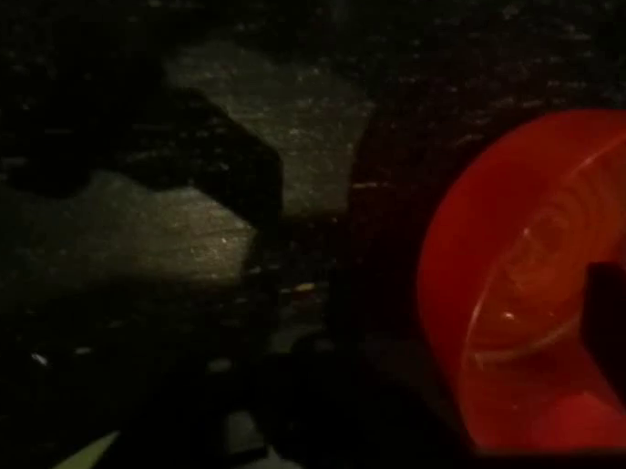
- How far away from the viewer does the red bowl at column 524, row 283 sit? Roughly is fine. Reply in plain English.
- Seen from the camera, the red bowl at column 524, row 283 lies at a depth of 222mm.
- How far away from the viewer does the spot at pixel column 63, row 463 sit? Roughly is fine. Reply in plain English.
- Seen from the camera, the spot at pixel column 63, row 463 lies at a depth of 192mm.
- How far away from the viewer does the spot at pixel column 572, row 74 sit? Roughly is fine. Reply in plain English.
- Seen from the camera, the spot at pixel column 572, row 74 lies at a depth of 199mm.
- How far away from the viewer does the spot at pixel column 224, row 248 sit? Roughly is fine. Reply in plain English.
- Seen from the camera, the spot at pixel column 224, row 248 lies at a depth of 183mm.
- How far away from the viewer does the spot at pixel column 436, row 30 sit? Roughly is fine. Reply in plain English.
- Seen from the camera, the spot at pixel column 436, row 30 lies at a depth of 177mm.
- How far away from the viewer does the spot at pixel column 166, row 274 sit? Roughly is fine. Reply in plain English.
- Seen from the camera, the spot at pixel column 166, row 274 lies at a depth of 181mm.
